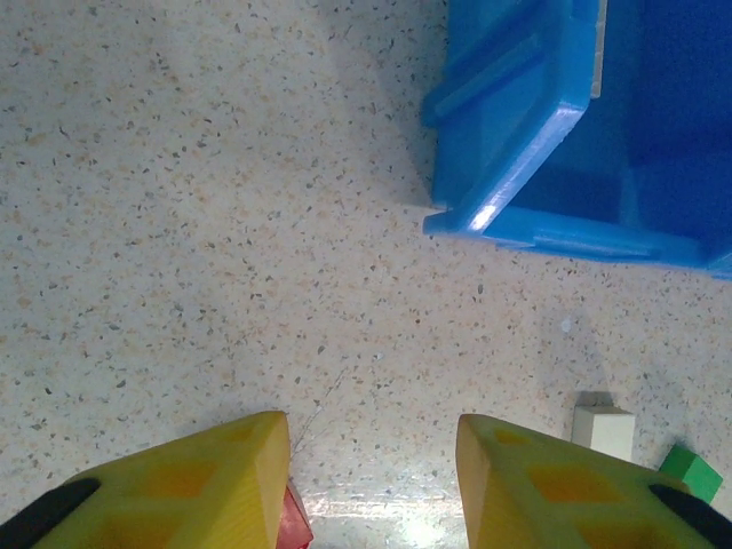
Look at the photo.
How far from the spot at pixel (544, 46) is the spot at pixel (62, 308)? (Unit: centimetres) 21.3 cm
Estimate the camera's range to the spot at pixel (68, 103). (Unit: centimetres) 18.9 cm
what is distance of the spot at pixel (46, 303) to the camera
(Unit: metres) 0.189 m
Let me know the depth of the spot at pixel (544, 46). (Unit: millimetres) 136 mm
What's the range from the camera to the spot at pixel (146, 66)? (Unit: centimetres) 19.7 cm
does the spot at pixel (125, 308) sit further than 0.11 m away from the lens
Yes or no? yes
